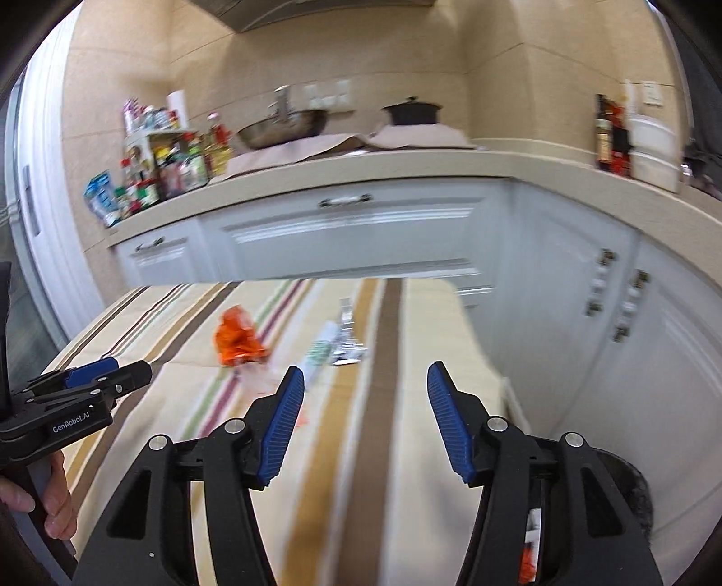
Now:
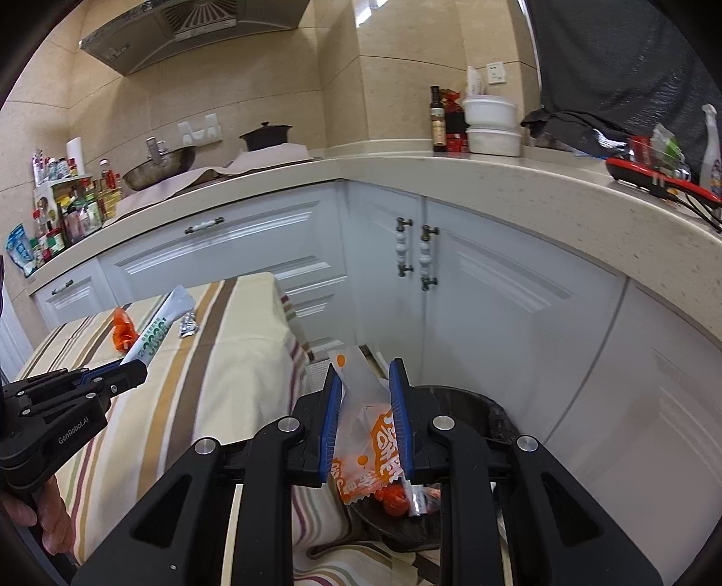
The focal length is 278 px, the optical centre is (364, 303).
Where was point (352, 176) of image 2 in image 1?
[530, 177]
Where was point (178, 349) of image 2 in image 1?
[332, 384]
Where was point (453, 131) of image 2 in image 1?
[616, 149]
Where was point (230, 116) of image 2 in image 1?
[362, 87]
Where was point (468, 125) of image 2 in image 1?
[631, 147]
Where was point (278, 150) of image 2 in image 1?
[431, 130]
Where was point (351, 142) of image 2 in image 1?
[508, 137]
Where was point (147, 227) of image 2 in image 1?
[269, 192]
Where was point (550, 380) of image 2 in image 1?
out of view
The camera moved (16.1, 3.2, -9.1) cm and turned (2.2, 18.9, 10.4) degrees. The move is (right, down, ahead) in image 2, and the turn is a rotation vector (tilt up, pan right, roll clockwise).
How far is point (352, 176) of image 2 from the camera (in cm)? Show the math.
Match in image 1: (530, 177)
Lens distortion: too large to triangulate
Depth ≈ 64.2 cm
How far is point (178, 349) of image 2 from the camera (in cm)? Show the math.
Match in image 1: (332, 384)
Lens distortion: too large to triangulate
Depth ≈ 31.1 cm
